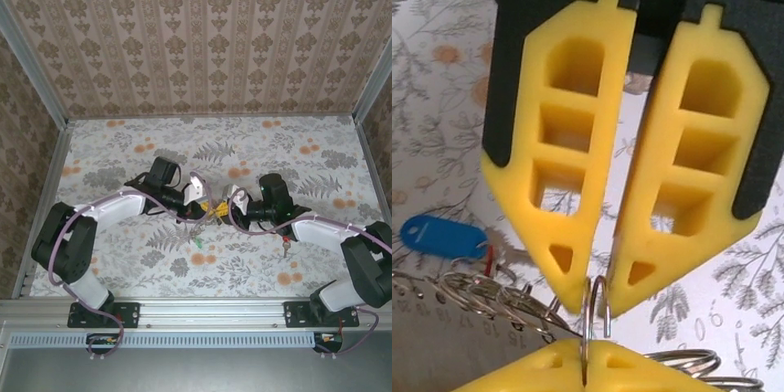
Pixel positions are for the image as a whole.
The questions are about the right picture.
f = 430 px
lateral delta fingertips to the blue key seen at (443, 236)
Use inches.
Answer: 2.9 to the left
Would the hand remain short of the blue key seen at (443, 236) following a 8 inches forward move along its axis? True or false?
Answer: False
